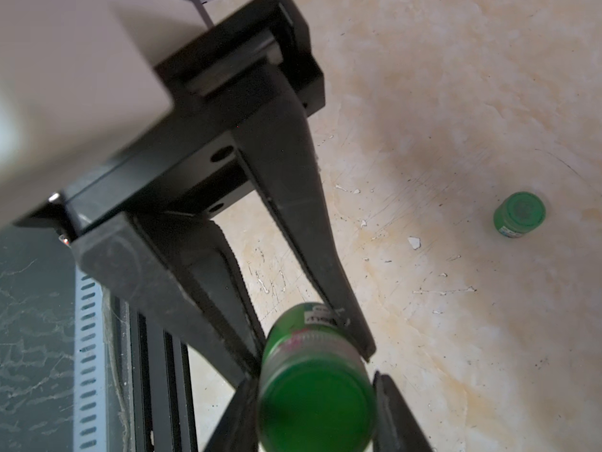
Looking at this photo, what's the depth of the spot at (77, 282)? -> Depth: 405 millimeters.
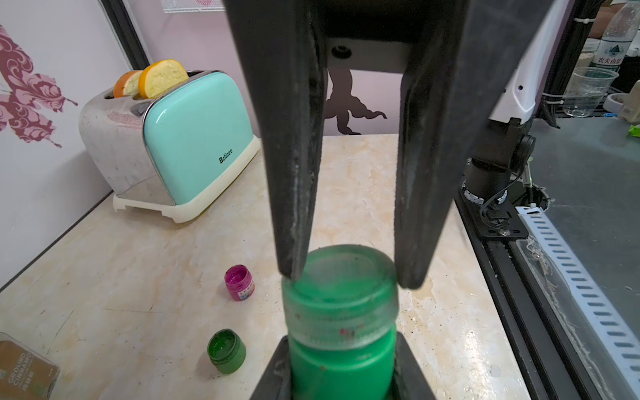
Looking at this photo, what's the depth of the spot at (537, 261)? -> Depth: 357 millimeters.
